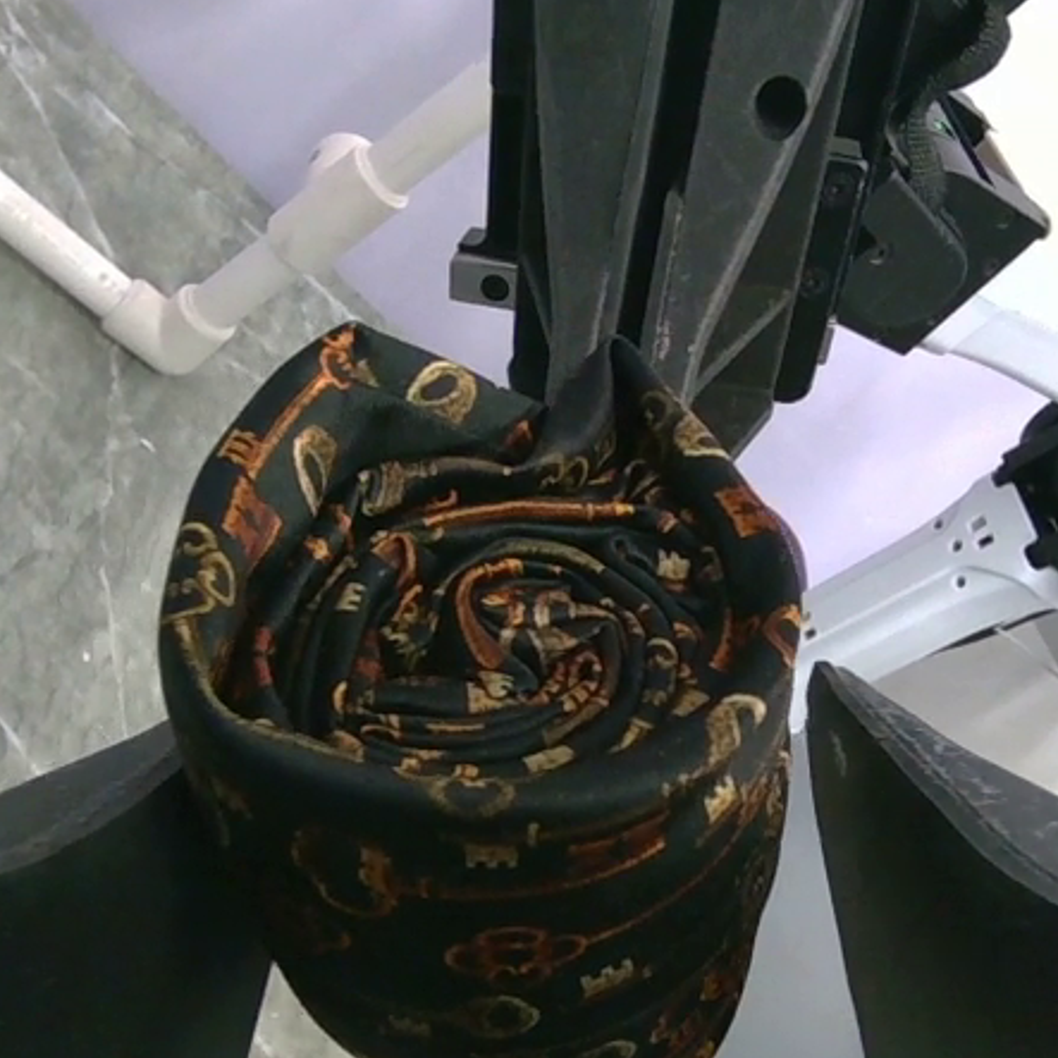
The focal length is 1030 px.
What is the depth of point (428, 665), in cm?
10.8
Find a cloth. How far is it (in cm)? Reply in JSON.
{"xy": [478, 614], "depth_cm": 11.0}
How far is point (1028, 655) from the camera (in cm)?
120.0
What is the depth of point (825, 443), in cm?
84.0
